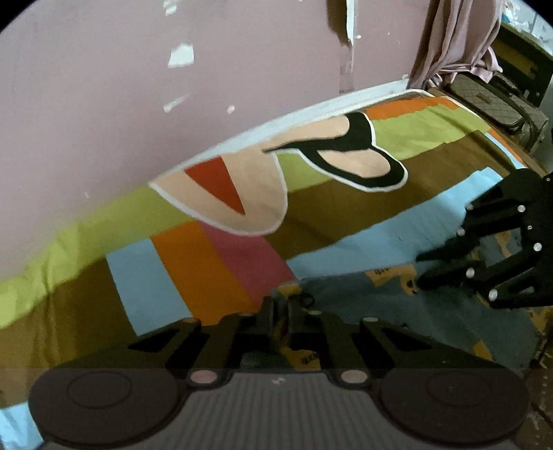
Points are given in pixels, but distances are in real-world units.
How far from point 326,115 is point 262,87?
0.386ft

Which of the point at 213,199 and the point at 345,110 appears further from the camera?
the point at 345,110

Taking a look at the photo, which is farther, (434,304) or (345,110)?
(345,110)

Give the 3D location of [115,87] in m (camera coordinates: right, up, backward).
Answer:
(-0.151, 0.137, -0.171)

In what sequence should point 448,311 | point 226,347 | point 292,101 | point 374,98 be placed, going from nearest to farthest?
point 226,347 < point 448,311 < point 292,101 < point 374,98

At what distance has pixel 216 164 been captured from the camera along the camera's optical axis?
0.243 metres

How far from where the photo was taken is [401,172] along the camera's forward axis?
27.4cm

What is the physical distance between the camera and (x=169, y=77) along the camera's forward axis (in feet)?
0.665

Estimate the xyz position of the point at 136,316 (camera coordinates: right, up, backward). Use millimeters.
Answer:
(-98, -54, -151)

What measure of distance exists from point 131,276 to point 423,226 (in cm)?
25.9

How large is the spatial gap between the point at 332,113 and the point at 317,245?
0.260 meters

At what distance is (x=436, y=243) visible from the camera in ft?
0.703

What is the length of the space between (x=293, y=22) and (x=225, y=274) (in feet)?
0.996

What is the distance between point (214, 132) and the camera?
288mm

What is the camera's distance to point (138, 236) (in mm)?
183

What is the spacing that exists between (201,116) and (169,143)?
0.047 m

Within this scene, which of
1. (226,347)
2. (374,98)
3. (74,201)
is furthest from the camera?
(374,98)

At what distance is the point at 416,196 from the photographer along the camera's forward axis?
0.254 meters

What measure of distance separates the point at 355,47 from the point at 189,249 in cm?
40.5

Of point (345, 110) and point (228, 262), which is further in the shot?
point (345, 110)

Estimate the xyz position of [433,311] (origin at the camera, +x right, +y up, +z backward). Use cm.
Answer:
(12.2, -5.8, -17.4)

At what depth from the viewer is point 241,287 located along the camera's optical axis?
0.178m

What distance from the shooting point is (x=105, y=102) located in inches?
6.82
